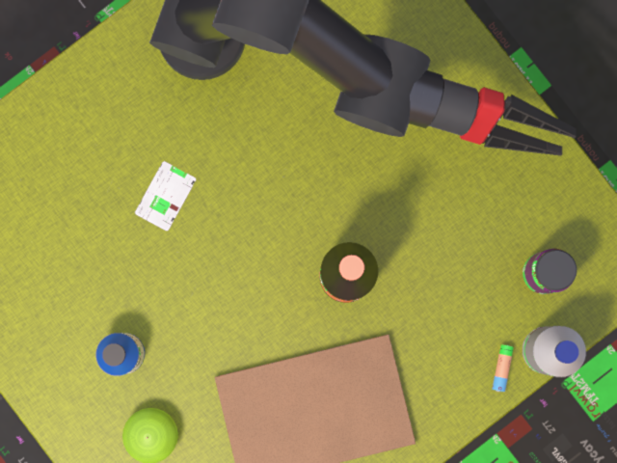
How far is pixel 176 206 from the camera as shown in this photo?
84.76 inches

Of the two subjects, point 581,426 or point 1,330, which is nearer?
point 1,330

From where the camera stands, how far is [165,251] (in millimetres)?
2150

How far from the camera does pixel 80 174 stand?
215.7 cm

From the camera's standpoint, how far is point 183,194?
215.4 cm

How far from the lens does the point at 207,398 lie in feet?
7.007

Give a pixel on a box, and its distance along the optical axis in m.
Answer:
(317,406), 2.115 m

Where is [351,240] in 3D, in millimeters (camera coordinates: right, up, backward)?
(61, -13, -2150)

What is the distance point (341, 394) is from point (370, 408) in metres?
0.045

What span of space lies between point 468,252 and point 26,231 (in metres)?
0.633

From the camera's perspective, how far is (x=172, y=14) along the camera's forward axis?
6.569 feet

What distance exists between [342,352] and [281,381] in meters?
0.096

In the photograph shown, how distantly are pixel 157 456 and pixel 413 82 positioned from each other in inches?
24.73

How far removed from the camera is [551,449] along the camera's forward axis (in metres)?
2.798

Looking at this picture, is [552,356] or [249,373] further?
[249,373]

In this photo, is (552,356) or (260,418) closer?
(552,356)

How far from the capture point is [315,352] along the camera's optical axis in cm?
212.0

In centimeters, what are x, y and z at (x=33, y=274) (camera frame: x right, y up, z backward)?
(-39.4, -6.1, -214.8)
